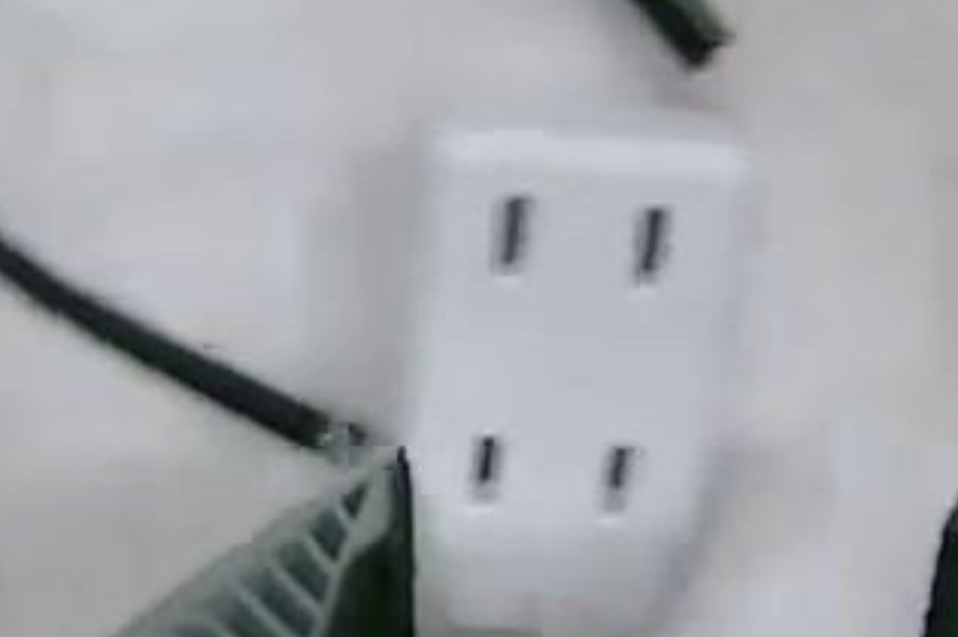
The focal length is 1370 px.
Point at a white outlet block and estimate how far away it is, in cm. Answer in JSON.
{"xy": [571, 404], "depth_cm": 13.1}
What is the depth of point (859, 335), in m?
0.138
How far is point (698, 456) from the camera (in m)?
0.133
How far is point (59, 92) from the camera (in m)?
0.138
